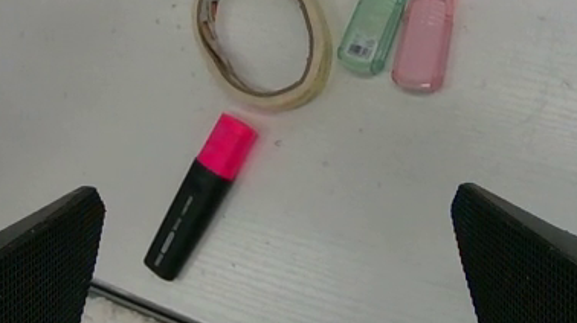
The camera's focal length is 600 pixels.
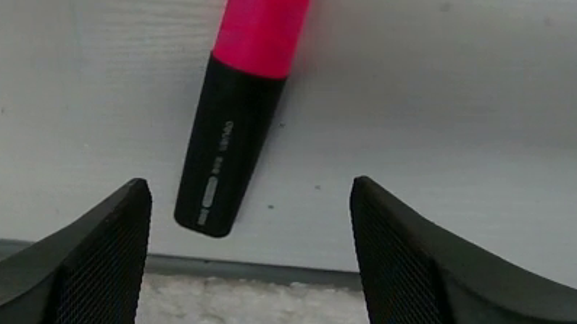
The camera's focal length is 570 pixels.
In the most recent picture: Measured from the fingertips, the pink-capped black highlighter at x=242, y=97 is 1.9 in away.
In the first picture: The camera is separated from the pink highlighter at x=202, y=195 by 13.8 in.
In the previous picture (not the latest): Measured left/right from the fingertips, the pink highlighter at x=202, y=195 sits 1.8 in to the left.
